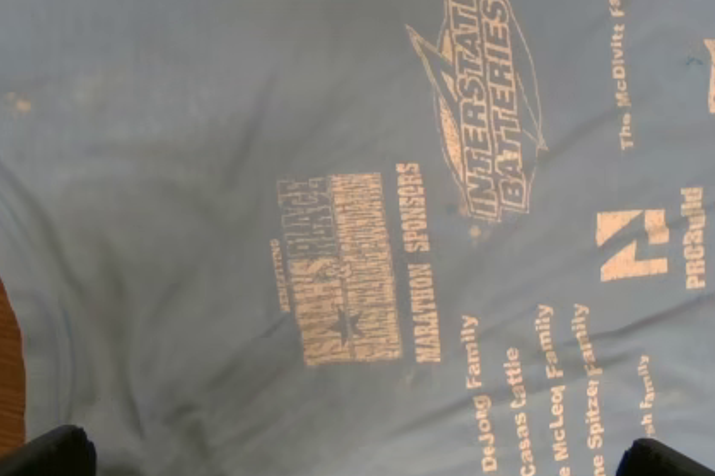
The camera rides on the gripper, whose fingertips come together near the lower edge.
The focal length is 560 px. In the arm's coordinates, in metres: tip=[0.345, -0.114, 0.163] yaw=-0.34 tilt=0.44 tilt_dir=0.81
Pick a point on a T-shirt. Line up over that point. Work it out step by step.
T-shirt: at (435, 222)
Where the gripper would land: (290, 315)
Gap right in the image ≈ 0.069 m
Gap up in the image ≈ 0.045 m
Image right, in the arm's axes = (cos(yaw), sin(yaw)) = (cos(-0.34), sin(-0.34)) = (0.943, -0.333)
Image up, in the arm's axes = (-sin(yaw), cos(yaw)) = (0.333, 0.943)
Move = gap right × image right + gap up × image up = 0.069 × (0.943, -0.333) + 0.045 × (0.333, 0.943) = (0.080, 0.019) m
Goal = tip + move = (0.345, -0.114) + (0.080, 0.019) = (0.425, -0.095) m
Length of the move = √(0.080² + 0.019²) = 0.082 m
Lined up before moving (within 0.02 m)? 0.082 ≥ 0.02, so no
